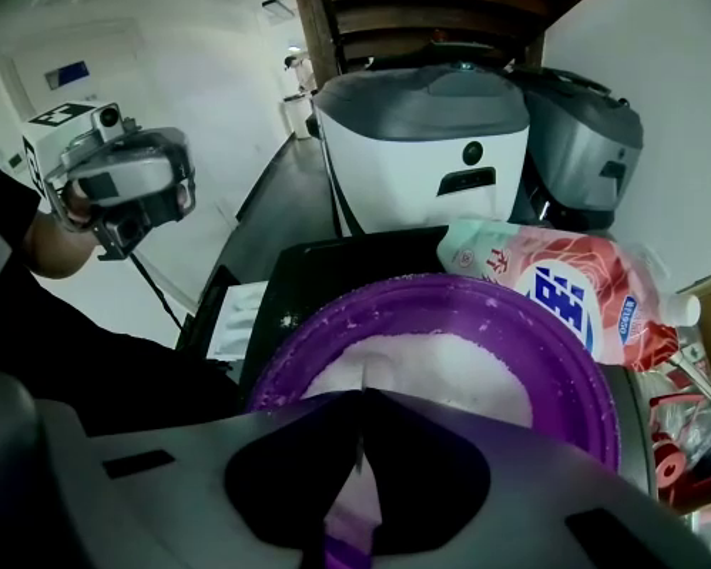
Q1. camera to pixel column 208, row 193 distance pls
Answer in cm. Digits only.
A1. 185.1

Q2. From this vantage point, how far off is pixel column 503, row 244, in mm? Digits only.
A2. 189

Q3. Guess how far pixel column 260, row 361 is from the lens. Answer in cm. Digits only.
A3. 27.3

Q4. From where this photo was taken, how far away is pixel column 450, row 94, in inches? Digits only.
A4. 11.6

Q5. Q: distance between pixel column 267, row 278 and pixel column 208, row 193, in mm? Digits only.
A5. 1230

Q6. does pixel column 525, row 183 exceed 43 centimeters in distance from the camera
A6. yes

